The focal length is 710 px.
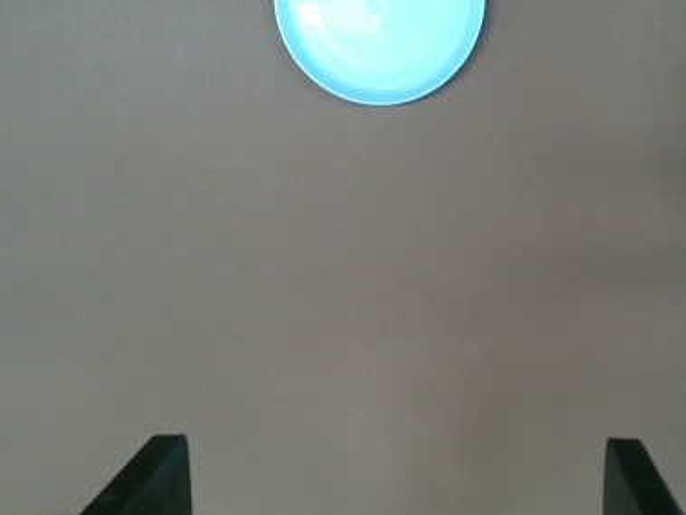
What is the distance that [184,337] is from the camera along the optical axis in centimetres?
73.6

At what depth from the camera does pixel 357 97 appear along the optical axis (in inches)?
24.98

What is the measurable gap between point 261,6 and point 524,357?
0.416m

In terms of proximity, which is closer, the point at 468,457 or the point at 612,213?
the point at 612,213

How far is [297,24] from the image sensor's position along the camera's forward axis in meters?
0.626

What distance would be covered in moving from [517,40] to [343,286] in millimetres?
285

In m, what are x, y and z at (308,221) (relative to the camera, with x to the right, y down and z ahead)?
(-0.031, -0.036, 0.685)

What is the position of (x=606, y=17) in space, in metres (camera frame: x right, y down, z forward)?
(0.235, -0.215, 0.592)

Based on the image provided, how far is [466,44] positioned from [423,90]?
56 millimetres

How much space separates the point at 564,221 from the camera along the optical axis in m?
0.646

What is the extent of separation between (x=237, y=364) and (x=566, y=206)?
0.361 m

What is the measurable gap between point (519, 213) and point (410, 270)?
0.387 ft

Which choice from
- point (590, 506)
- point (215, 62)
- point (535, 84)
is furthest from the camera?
point (590, 506)

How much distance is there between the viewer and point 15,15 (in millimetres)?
677

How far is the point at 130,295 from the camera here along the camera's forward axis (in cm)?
73.3

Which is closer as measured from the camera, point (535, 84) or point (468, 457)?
point (535, 84)

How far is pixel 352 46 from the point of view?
62.7cm

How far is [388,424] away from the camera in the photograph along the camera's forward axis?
0.728m

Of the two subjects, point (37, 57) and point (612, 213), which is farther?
point (37, 57)

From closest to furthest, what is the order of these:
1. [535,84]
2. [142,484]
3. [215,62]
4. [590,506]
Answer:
[142,484]
[535,84]
[215,62]
[590,506]

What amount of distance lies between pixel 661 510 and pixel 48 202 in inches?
27.47

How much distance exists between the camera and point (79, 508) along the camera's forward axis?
2.645ft

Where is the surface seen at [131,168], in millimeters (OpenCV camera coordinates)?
(-198, -86, 698)
